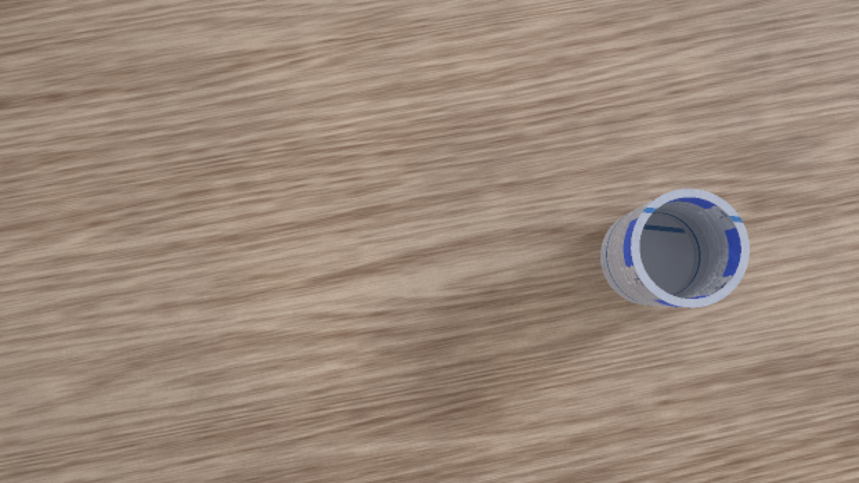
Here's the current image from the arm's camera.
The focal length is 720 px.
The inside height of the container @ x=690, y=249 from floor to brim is 3 cm.
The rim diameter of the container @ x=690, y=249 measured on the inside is 3 cm.
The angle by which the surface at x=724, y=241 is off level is 89 deg.
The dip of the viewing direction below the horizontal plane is 85 deg.
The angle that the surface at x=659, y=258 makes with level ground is 0 deg.
